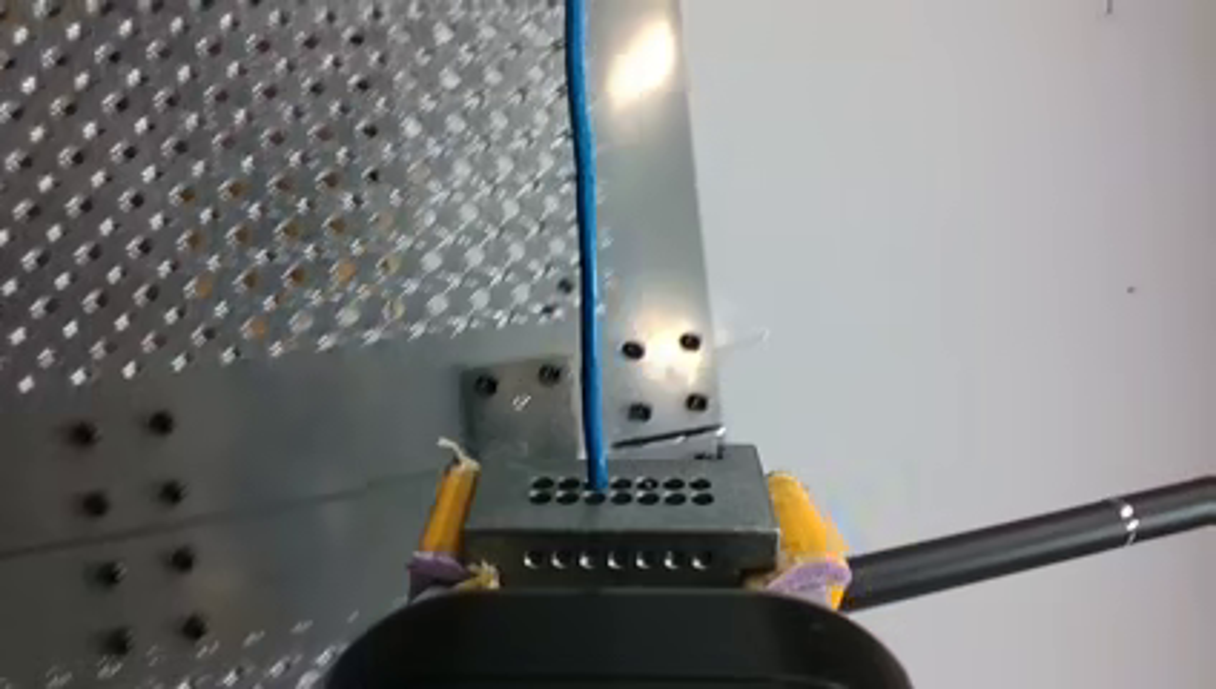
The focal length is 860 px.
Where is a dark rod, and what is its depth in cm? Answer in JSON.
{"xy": [1036, 535], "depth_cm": 50.6}
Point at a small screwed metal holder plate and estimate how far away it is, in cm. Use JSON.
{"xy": [509, 397], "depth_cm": 40.3}
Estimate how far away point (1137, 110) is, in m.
0.49
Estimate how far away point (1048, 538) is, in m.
0.51
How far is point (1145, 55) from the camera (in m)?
0.49
